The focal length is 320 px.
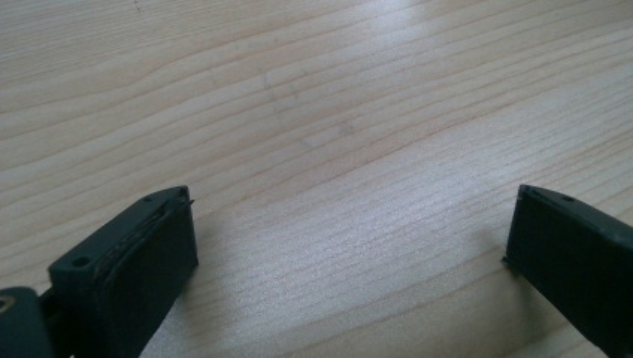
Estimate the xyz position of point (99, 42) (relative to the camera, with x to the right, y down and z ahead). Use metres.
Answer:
(-0.092, -0.058, 0.137)

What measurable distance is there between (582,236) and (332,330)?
6.2 cm

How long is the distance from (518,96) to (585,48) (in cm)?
4.3

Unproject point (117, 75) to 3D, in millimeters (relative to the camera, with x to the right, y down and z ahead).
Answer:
(-80, -41, 129)

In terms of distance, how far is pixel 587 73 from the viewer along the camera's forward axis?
12.7cm

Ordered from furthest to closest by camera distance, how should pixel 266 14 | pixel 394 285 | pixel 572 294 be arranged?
pixel 266 14 > pixel 394 285 > pixel 572 294

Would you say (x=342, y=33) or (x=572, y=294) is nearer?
(x=572, y=294)

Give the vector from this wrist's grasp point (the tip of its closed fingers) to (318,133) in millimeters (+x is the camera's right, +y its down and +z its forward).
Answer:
(-9, -23, 3)

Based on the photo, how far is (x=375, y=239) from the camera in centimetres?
9.9

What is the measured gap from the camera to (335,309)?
0.09 meters

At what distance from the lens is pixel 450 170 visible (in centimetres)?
10.9

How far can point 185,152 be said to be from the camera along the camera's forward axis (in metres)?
0.11

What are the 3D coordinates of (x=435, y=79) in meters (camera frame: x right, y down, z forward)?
(0.047, -0.039, 0.126)

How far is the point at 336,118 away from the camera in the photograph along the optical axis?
119 mm

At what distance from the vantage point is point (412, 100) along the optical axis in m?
0.12

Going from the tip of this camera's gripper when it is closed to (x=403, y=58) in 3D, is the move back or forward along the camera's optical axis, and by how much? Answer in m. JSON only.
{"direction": "forward", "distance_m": 0.019}

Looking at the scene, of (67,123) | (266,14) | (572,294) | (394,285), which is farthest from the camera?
(266,14)

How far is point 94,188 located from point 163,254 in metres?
0.06

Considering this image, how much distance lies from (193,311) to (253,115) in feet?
0.22

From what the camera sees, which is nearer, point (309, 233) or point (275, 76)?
point (309, 233)

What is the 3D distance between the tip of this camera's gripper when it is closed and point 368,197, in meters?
0.01

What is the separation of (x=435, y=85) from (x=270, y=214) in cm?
8.0

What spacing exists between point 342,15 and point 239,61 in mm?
51

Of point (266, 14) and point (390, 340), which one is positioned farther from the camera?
point (266, 14)

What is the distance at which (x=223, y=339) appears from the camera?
8.7 centimetres

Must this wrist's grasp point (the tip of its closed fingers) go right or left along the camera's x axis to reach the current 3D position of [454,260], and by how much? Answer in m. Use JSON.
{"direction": "right", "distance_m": 0.031}

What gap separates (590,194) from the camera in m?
0.10
